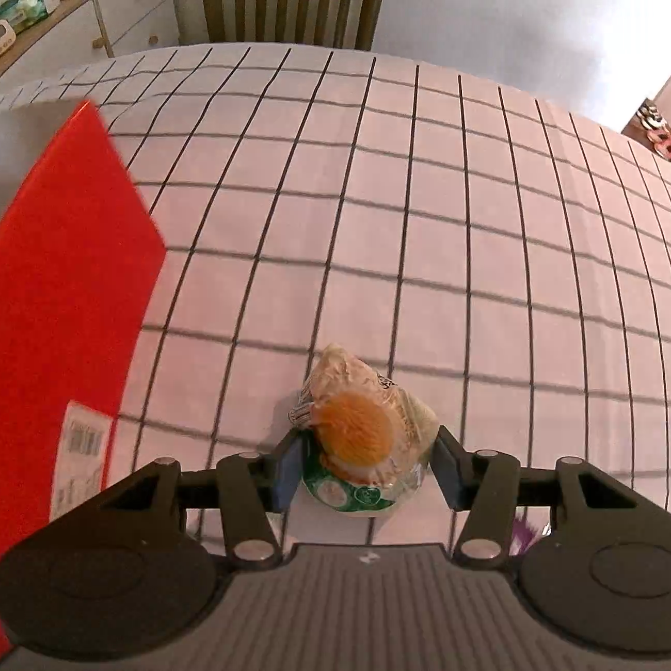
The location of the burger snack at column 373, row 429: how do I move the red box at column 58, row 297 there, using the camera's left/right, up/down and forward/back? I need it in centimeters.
right: 10.7; down: 4.3; forward: 2.0
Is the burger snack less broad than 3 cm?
no
